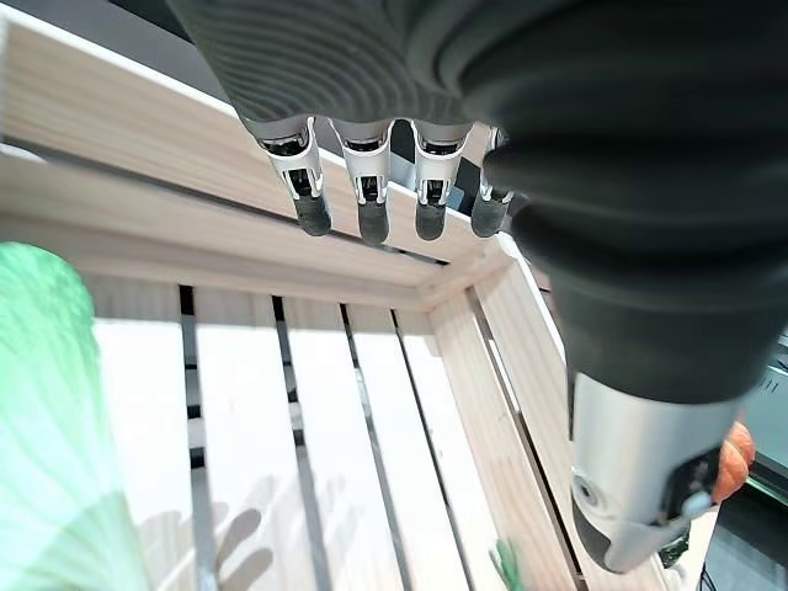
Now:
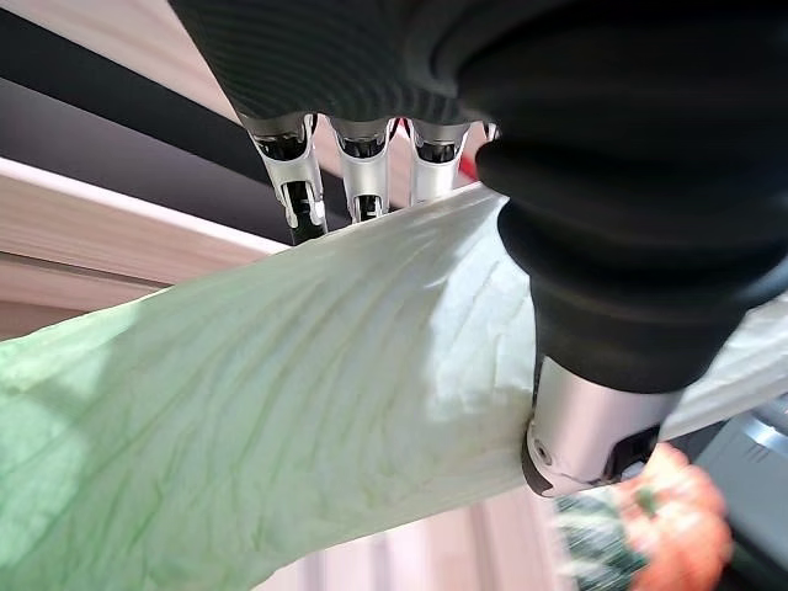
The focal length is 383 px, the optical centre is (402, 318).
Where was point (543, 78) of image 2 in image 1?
on the gripper
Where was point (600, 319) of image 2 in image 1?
on the gripper
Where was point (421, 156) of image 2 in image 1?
on the gripper
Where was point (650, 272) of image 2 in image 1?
on the gripper
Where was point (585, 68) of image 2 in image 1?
on the gripper
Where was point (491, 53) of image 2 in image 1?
on the gripper
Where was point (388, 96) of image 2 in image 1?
on the gripper
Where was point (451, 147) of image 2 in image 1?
on the gripper
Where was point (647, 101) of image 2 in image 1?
on the gripper
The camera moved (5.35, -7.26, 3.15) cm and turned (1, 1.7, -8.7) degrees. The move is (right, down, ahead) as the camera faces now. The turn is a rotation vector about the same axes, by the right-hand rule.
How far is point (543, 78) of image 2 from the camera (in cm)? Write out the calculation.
Match in image 1: it moves with the camera, so can't triangulate
Depth by eye ~ 4.5 cm
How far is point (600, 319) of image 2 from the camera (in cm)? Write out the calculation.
Match in image 1: it moves with the camera, so can't triangulate
Depth by eye ~ 6.2 cm
